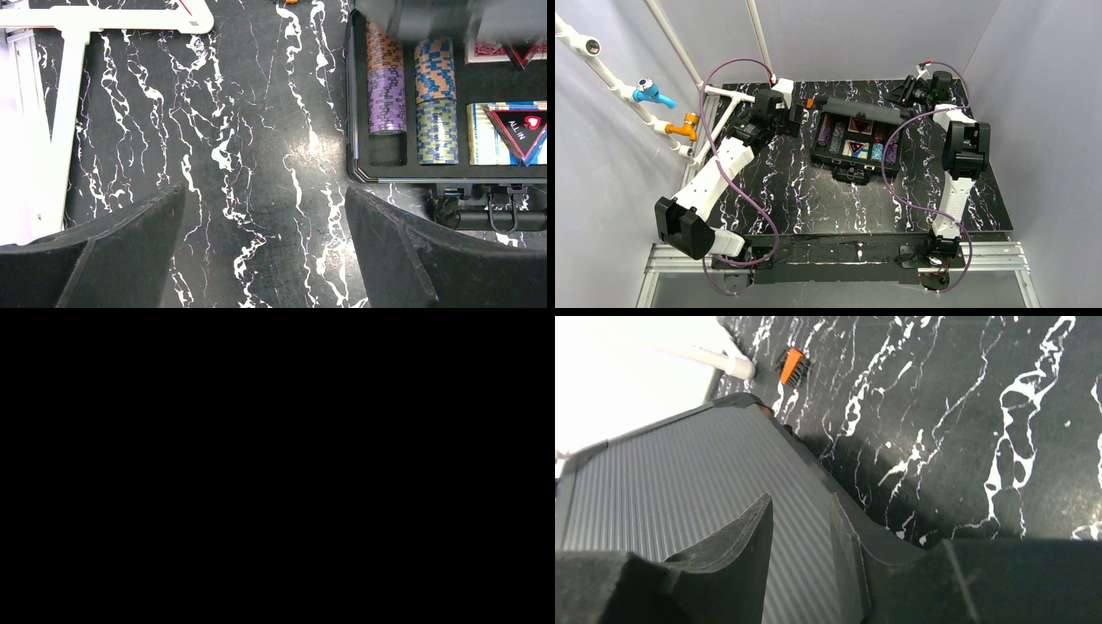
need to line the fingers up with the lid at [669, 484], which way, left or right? left
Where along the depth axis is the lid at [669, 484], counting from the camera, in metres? about 0.262 m
